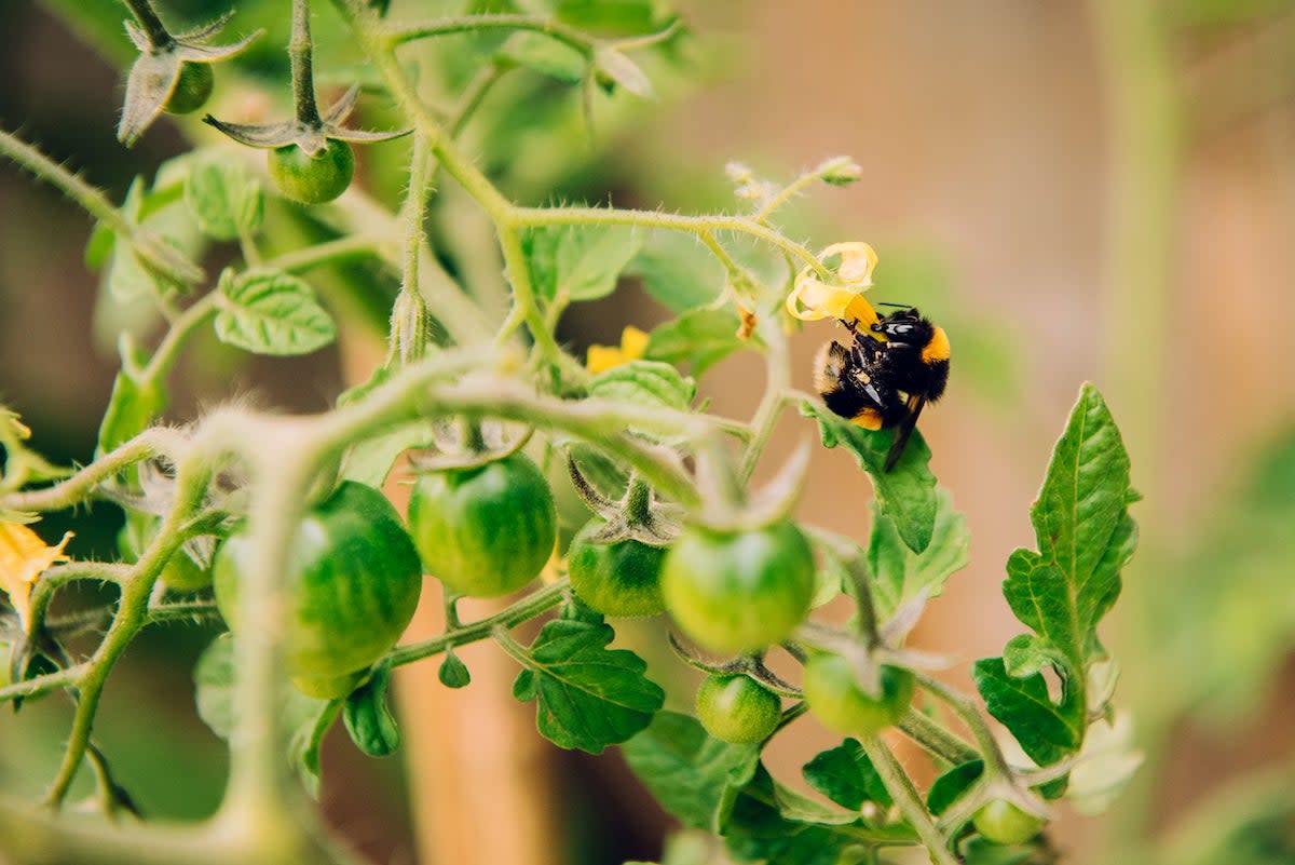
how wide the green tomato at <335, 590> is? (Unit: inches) It's about 0.9 inches across.
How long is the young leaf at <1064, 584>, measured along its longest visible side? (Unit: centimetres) Roughly 4.6 centimetres.
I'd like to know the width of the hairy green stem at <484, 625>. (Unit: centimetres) Best guess: 0.2 centimetres.
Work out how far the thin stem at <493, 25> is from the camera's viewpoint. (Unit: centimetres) Roughly 22.9 centimetres.
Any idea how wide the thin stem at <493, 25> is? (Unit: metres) Something like 0.002 metres.
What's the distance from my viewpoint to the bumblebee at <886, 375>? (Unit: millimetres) Depth: 238 millimetres.
